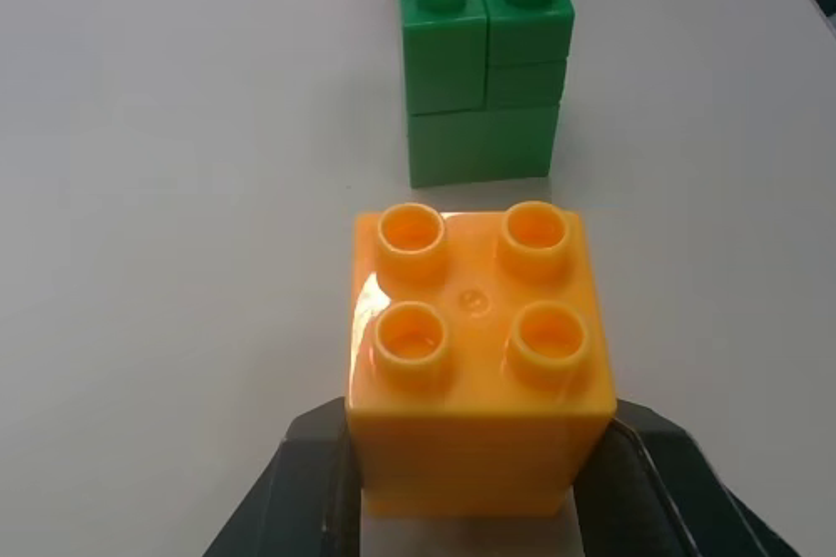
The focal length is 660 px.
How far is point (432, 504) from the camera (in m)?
0.10
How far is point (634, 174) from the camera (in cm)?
13.8
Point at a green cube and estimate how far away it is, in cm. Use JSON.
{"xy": [442, 4], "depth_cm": 11.3}
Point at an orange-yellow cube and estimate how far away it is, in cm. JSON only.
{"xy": [482, 385], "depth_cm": 7.9}
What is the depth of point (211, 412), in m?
0.12
